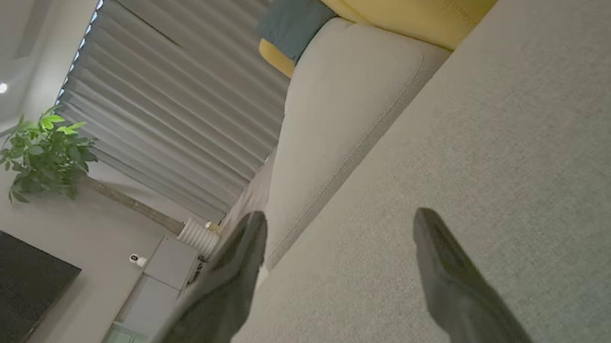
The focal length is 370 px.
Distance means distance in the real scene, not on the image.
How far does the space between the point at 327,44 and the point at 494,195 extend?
5.352 feet

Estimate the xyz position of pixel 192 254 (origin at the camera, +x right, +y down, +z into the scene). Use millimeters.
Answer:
(-1014, 752, 3343)

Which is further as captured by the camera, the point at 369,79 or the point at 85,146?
the point at 85,146

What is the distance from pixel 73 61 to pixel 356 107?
13.054 feet

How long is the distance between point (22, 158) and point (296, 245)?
3.523m

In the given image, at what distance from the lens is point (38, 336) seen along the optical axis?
240.1 cm

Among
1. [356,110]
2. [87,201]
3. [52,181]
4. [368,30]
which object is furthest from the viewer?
[87,201]

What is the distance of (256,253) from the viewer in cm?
9.6

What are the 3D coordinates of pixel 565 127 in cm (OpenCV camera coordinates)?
(14.7, -2.5, 19.6)

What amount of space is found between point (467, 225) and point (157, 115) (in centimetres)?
416.2

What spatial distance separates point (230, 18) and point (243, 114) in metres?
0.921

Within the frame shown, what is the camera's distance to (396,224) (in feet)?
0.945

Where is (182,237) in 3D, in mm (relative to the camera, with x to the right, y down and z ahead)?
(-1167, 631, 3539)

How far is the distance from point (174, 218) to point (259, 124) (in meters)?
1.350

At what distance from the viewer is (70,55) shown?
374.5 cm

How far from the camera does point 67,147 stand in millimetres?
3318

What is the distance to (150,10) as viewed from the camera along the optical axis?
361.7 centimetres

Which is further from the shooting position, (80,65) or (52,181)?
(80,65)

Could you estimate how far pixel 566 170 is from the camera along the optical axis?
18.1 centimetres

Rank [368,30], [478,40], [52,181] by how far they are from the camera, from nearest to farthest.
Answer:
[478,40]
[368,30]
[52,181]

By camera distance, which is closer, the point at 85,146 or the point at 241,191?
the point at 85,146

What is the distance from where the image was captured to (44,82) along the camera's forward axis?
383.9 centimetres

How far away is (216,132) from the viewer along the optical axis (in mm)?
4042
